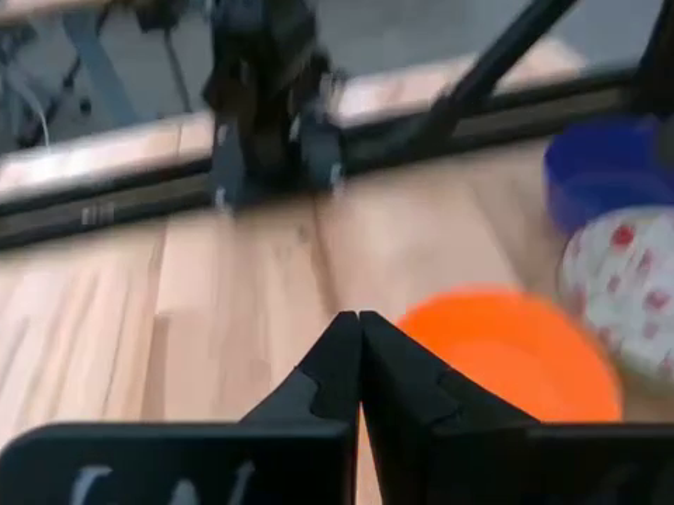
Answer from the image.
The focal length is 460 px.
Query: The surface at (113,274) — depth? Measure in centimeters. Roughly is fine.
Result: 39 centimeters.
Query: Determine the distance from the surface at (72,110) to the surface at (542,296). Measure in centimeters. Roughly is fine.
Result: 271 centimeters.
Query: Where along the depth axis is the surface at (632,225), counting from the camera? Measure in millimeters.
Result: 295 millimeters.
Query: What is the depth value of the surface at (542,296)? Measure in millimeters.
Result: 321 millimeters.
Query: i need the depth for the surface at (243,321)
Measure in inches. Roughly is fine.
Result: 13 inches.
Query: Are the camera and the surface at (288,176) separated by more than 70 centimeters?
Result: No.
